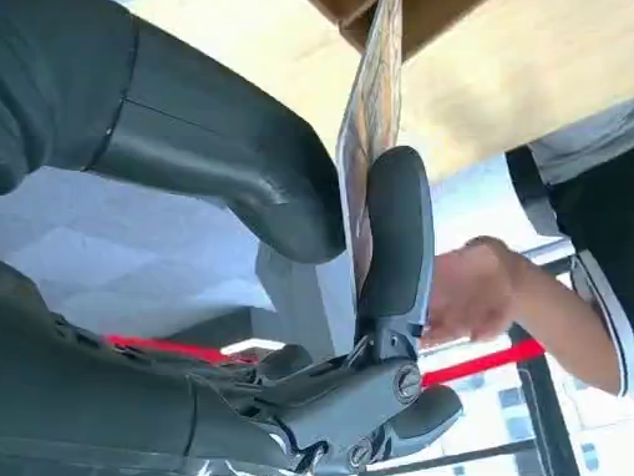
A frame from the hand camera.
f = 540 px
Not the pixel distance, the real one: how far is the spot at [211, 256] from the spot at [45, 262]? Measure in metres. Tell me briefly.
Answer:
Approximately 0.74 m.
I need to know: is the spot at [160, 214] over 3 m from the camera? (Y/N)
Answer:
N
what depth is the spot at [45, 262] at
Measure in metres. Answer in a sentence.
Answer:
The camera is 2.61 m from the spot at [45, 262].
Is the spot at [202, 264] further away from the camera than the spot at [202, 335]? (Y/N)
Answer:
N
How much farther into the scene does the spot at [211, 256] lie than the spot at [577, 89]? Measure in metres. Answer in a sentence.
Answer:
The spot at [211, 256] is farther by 2.25 m.
From the camera, how far is the spot at [110, 304]? Measure in metres. Tell me briefly.
Answer:
Approximately 3.21 m.
